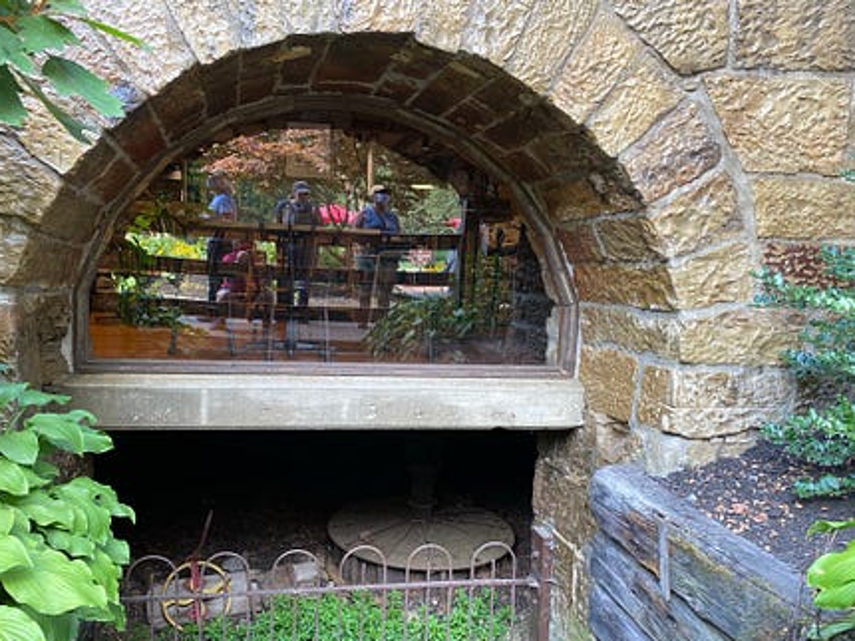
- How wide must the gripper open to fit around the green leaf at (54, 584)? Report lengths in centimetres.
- 12.9cm
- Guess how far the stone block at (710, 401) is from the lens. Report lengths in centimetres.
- 291.8cm
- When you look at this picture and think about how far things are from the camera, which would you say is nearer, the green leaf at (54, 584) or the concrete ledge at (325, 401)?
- The green leaf
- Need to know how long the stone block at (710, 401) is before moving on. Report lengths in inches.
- 19.1in
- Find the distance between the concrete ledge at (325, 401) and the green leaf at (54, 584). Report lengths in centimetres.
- 144.1cm
